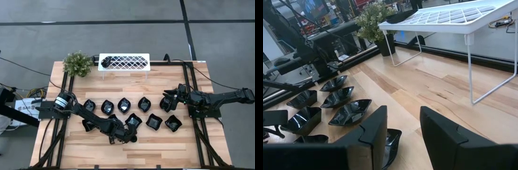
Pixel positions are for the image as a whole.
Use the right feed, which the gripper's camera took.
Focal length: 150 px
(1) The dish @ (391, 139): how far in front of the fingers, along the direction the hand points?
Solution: 4.4 inches more.
